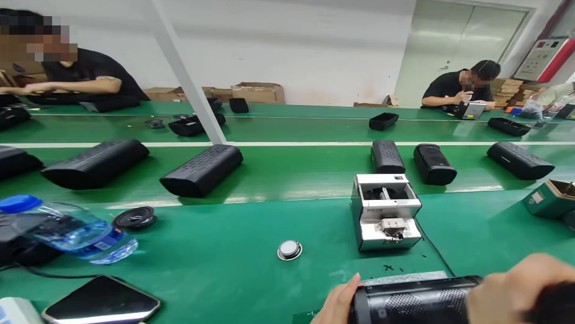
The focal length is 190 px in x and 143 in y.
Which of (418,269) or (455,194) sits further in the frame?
(455,194)

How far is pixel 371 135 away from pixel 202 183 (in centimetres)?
92.2

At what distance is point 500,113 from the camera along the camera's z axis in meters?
1.230

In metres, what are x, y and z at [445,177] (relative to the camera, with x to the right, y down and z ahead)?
(0.512, 0.069, 0.519)

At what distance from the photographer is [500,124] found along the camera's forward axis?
975mm

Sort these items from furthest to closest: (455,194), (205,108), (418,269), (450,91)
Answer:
1. (450,91)
2. (205,108)
3. (455,194)
4. (418,269)

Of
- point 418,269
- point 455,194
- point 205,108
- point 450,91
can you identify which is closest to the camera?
point 418,269

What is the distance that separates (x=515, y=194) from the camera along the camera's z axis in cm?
47.3

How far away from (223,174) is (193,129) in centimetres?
43.3

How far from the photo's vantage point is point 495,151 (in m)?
0.640

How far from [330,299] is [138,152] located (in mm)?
907

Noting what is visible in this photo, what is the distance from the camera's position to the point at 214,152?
2.394ft

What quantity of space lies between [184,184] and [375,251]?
0.543 meters

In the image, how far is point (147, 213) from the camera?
597 mm

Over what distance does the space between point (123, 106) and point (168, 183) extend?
1.413m

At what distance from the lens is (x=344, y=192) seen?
2.008ft

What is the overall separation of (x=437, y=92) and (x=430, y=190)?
1646 millimetres

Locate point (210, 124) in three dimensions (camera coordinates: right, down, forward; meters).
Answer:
(-0.277, -0.194, 0.906)

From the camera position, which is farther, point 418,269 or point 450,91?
point 450,91

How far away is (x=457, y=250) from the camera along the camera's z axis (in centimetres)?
34.8

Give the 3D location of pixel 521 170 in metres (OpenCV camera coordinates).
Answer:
(0.911, 0.046, 0.523)

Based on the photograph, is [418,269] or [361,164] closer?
[418,269]

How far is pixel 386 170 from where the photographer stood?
55.5 cm
